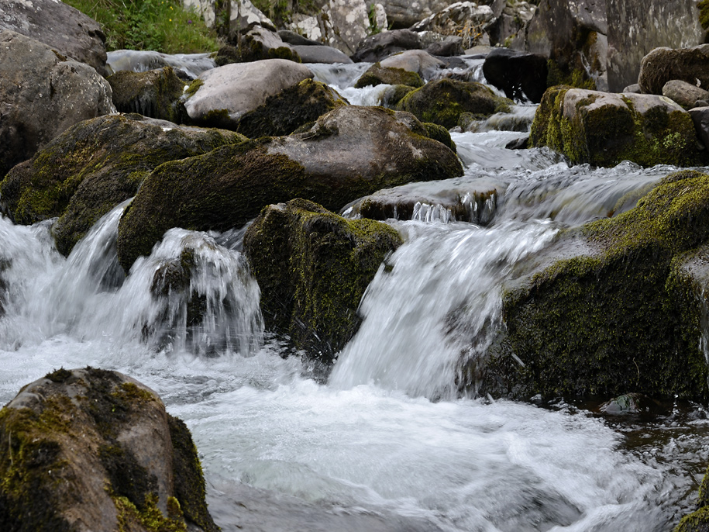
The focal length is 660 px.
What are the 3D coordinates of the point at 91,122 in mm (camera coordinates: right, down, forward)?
(-3057, -1664, 7680)

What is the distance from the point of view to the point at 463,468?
2707 millimetres

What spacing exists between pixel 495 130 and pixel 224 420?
26.5 ft

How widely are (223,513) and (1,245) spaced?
17.0 ft

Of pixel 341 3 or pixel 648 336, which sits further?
pixel 341 3

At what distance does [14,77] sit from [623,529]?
8589 mm

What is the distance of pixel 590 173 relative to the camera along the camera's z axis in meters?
6.78

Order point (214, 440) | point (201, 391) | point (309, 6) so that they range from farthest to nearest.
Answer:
point (309, 6) > point (201, 391) > point (214, 440)

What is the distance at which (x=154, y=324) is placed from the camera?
507 centimetres

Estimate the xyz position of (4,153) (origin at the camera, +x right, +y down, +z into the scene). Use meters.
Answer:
(-4.42, -1.41, 8.33)

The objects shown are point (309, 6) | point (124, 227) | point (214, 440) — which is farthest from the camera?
point (309, 6)

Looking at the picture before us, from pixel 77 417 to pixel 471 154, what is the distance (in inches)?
287

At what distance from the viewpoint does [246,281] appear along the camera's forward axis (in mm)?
5130

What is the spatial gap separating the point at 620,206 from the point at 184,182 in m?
3.61

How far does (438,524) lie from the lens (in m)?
2.29

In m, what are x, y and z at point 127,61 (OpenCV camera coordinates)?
(-5.00, -4.49, 14.52)

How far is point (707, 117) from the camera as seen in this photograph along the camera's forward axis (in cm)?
663

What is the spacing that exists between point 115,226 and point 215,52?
41.9ft

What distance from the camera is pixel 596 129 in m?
7.06

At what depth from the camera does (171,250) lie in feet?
17.6

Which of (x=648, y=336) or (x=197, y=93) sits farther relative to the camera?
(x=197, y=93)

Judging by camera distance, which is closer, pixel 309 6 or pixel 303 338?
pixel 303 338

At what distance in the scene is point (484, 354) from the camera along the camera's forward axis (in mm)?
3580
